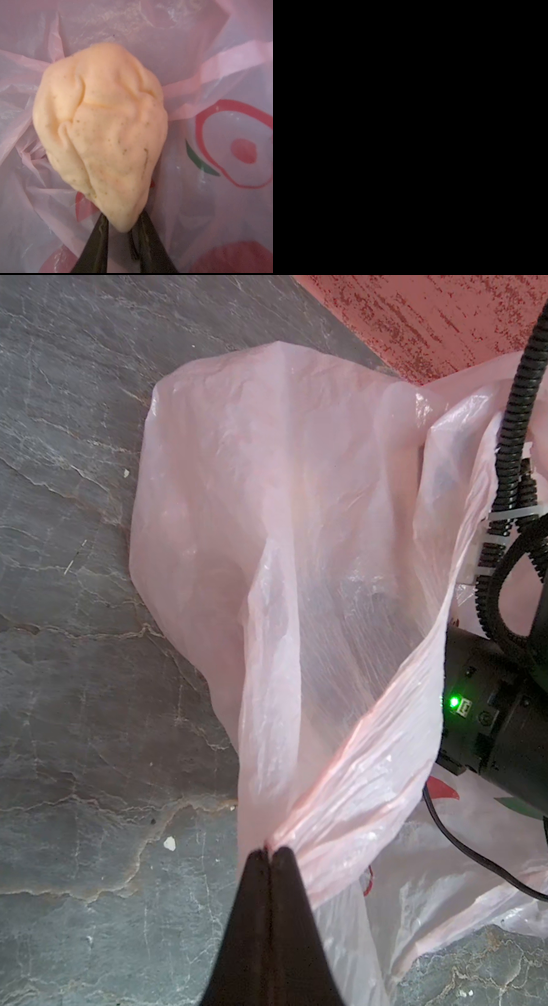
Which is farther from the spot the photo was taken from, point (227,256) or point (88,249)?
point (227,256)
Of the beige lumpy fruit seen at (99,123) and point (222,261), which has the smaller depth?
the beige lumpy fruit seen at (99,123)
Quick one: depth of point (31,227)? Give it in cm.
11.2 cm
